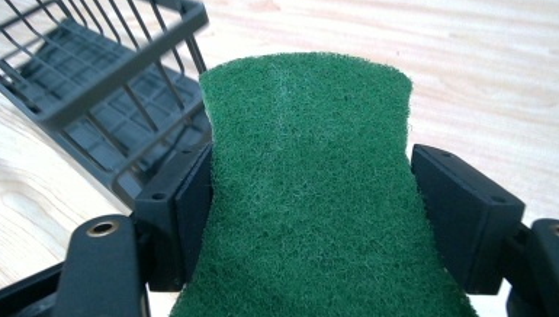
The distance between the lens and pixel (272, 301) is 7 cm.
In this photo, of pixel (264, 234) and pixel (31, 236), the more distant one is pixel (31, 236).
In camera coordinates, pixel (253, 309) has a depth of 7 cm.
